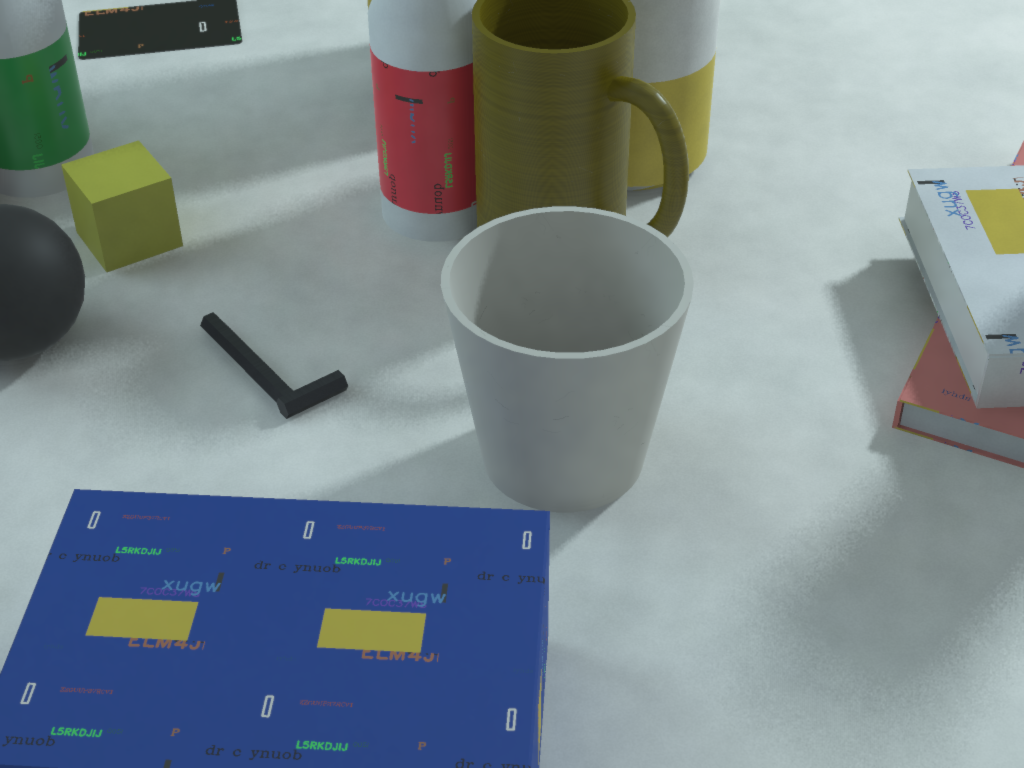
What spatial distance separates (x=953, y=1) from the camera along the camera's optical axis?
868 millimetres

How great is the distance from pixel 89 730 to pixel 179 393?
0.219m

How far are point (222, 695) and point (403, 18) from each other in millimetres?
310

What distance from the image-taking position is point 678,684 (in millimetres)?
511

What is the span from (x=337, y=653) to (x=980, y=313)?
0.952 feet

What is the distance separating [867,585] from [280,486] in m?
0.215

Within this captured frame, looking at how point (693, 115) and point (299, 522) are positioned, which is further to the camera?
point (693, 115)

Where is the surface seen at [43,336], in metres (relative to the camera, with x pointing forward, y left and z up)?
(0.614, 0.183, 0.019)

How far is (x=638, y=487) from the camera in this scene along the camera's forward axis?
1.902 ft

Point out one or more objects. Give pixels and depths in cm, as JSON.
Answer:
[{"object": "cup", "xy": [565, 304], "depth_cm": 58.9}, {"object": "hex key", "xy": [268, 377], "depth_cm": 61.6}]

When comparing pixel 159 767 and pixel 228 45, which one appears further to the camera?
pixel 228 45

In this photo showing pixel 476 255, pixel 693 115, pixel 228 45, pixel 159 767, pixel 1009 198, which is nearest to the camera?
pixel 159 767

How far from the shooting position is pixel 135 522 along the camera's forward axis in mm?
481

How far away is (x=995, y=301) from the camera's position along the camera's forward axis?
597mm

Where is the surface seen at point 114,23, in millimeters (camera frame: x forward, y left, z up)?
(853, 216, 196)

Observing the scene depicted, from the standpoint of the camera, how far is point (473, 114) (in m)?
0.664

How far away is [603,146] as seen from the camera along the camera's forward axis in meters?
0.631

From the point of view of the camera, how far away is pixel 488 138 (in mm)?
636
